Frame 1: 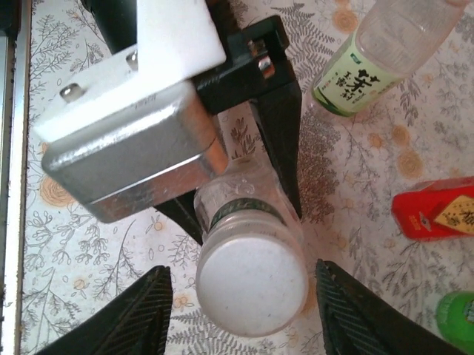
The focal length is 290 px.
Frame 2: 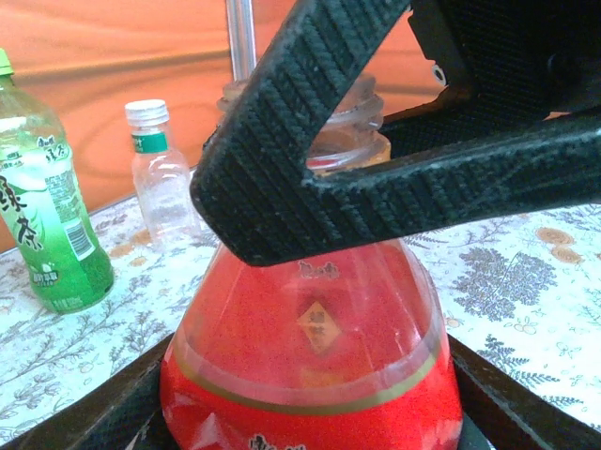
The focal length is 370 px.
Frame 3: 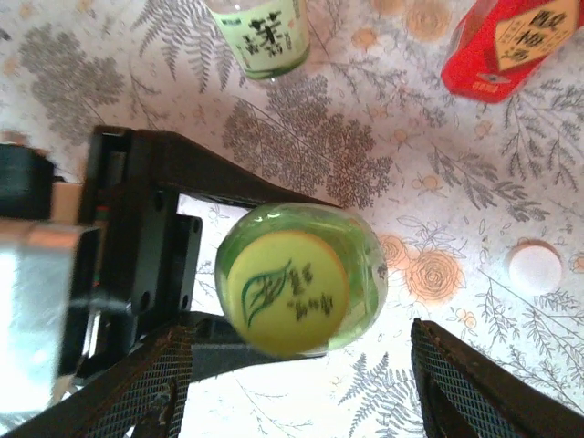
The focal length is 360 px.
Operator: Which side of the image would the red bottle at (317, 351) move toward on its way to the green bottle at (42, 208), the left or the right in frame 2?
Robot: left
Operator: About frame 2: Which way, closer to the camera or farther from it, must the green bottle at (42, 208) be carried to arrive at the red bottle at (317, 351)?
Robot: closer
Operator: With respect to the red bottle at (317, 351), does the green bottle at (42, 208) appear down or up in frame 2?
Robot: up
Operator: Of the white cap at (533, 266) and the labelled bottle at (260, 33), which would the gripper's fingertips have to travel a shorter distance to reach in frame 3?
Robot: labelled bottle
